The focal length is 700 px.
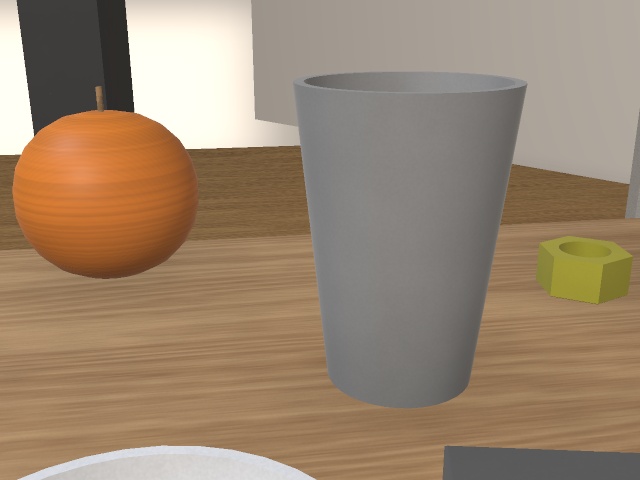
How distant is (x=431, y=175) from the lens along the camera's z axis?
0.178 metres

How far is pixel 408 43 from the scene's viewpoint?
13.888 ft

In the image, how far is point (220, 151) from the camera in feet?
13.953

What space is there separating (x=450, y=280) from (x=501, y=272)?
130 mm

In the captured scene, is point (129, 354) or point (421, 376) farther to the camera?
point (129, 354)

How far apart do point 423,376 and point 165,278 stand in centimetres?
14.6

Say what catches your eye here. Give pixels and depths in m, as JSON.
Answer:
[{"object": "nut", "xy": [583, 271], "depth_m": 0.279}]

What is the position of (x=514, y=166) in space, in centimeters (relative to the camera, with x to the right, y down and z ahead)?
(105.3, -39.8, 381.1)

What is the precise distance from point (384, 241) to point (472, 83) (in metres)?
0.067

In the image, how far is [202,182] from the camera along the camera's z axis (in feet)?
11.429

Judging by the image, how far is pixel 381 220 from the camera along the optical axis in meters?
0.185

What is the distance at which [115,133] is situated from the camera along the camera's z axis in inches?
11.00

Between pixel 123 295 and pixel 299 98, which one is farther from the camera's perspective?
pixel 123 295

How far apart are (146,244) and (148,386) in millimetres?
80

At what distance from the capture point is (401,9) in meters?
4.218

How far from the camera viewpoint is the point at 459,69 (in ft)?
13.127

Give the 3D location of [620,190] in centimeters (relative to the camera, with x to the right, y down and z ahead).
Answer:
(140.7, -23.2, 329.6)

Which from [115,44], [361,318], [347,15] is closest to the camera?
[361,318]
